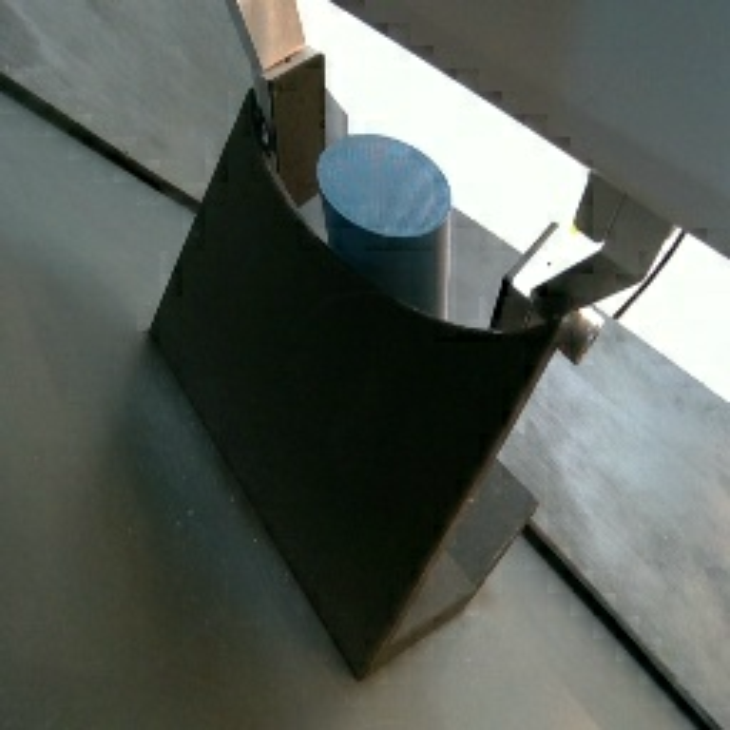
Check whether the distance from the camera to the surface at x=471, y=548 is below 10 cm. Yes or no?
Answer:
no
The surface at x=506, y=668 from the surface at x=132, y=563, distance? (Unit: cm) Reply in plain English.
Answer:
Straight line: 12.4 cm.
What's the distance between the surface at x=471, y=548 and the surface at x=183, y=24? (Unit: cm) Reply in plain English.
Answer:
Approximately 39.7 cm.
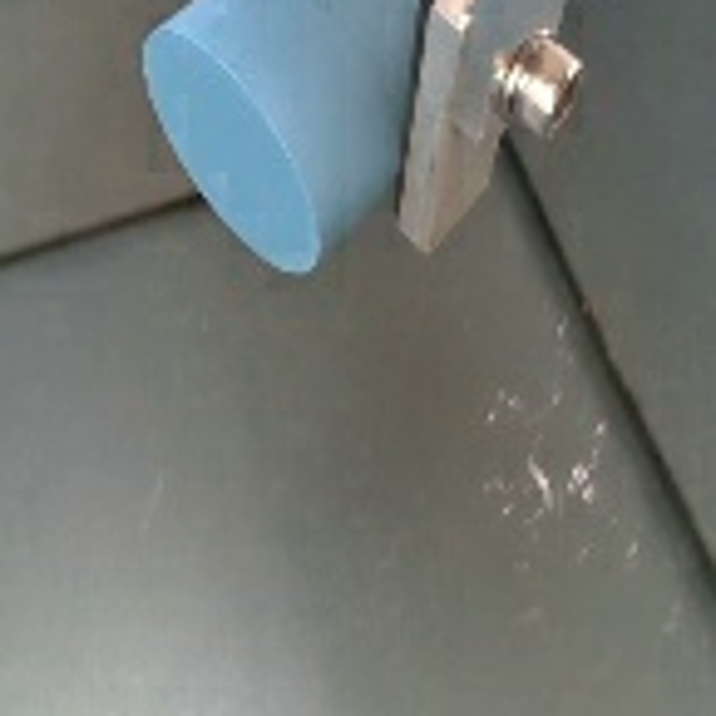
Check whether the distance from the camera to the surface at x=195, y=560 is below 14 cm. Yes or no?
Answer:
no
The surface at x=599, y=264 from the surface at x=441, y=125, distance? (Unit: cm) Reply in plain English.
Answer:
Straight line: 23.6 cm.
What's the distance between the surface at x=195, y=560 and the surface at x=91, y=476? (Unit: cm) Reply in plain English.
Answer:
Approximately 4.9 cm.
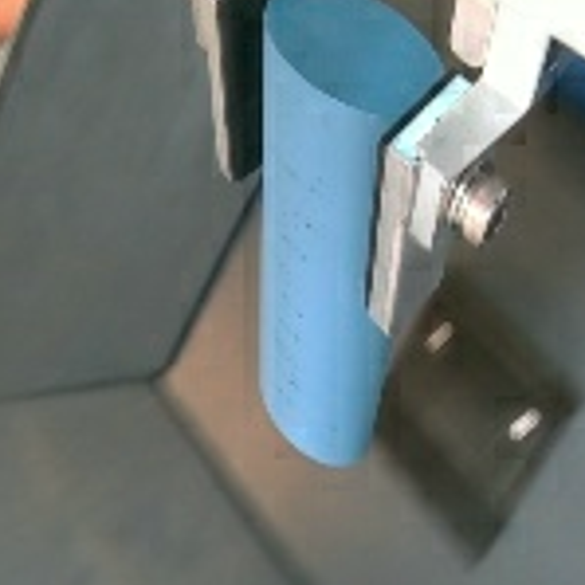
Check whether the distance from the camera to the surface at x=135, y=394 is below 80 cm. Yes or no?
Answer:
yes
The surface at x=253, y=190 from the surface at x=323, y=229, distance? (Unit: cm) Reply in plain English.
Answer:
Straight line: 41.7 cm.
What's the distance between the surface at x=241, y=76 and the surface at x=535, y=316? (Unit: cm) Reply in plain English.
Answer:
Approximately 34.4 cm.
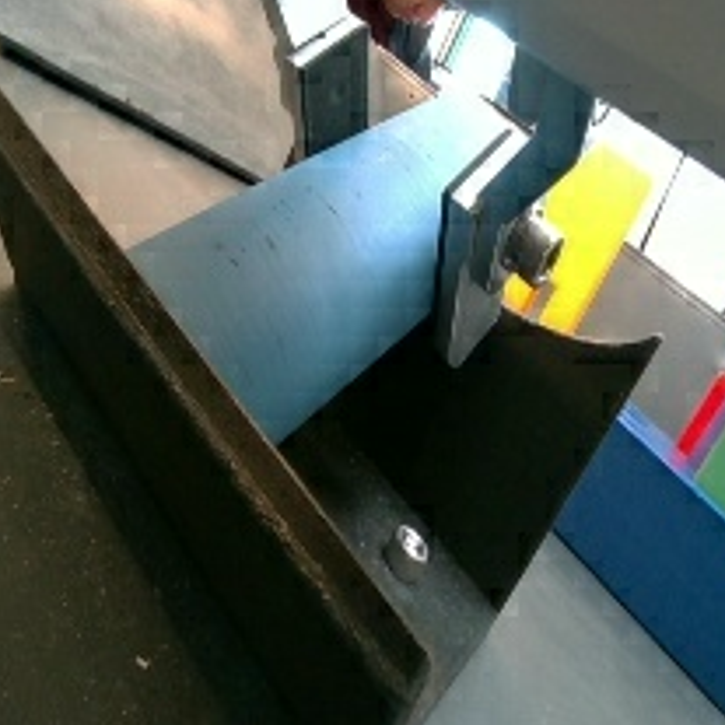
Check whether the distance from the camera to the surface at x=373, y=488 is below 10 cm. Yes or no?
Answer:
no
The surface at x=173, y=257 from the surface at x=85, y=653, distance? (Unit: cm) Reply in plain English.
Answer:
Straight line: 4.9 cm.
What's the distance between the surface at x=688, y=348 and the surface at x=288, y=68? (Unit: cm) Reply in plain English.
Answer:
Approximately 50.0 cm.
